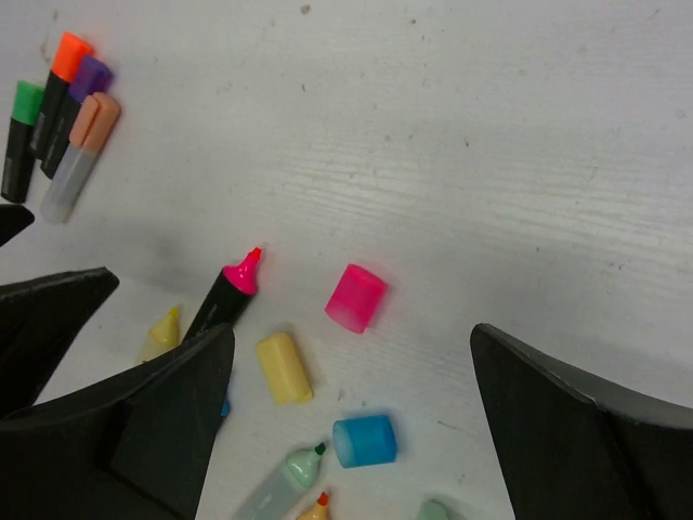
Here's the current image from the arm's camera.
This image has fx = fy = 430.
<question>To make more packing room between the gripper and the orange cap @ (73, 48), which direction should the orange cap @ (73, 48) be pushed, as seen from the camera, left or right?
1. left
2. right</question>
<answer>1</answer>
<question>If this photo were flipped top-to-bottom, would the blue cap @ (364, 441) be to the left or right of the purple cap @ (94, 76)?
1. right
2. left</question>
<answer>1</answer>
<question>If a vertical crop line were drawn between the blue cap @ (364, 441) and the orange cap @ (73, 48), which side, right or left, should you keep to retain the blue cap @ (364, 441)?
1. left
2. right</question>
<answer>2</answer>
<question>Which side of the image, right or left, is farther from the purple cap @ (94, 76)?
1. left
2. right</question>
<answer>2</answer>
